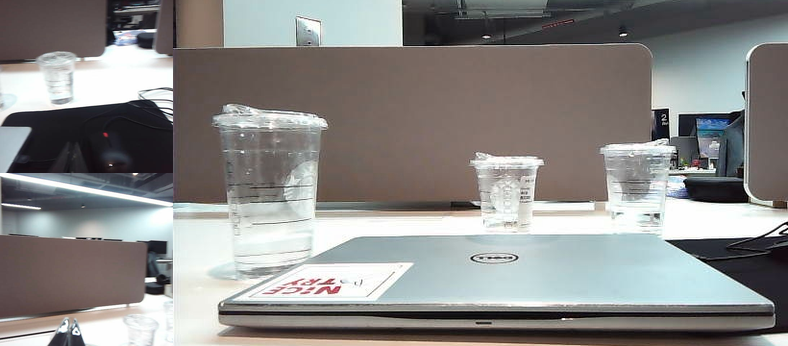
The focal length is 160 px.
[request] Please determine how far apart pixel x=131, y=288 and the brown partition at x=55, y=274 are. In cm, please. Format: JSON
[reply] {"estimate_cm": 41.9}
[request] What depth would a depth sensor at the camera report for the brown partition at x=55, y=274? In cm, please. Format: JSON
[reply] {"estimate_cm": 70.9}
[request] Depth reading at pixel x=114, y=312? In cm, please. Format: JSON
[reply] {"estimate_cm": 79.9}
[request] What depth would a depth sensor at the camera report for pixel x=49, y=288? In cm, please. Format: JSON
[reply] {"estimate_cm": 70.6}
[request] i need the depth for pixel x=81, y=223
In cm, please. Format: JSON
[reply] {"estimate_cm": 536.8}
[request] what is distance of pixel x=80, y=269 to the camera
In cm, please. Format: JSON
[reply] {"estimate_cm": 75.3}
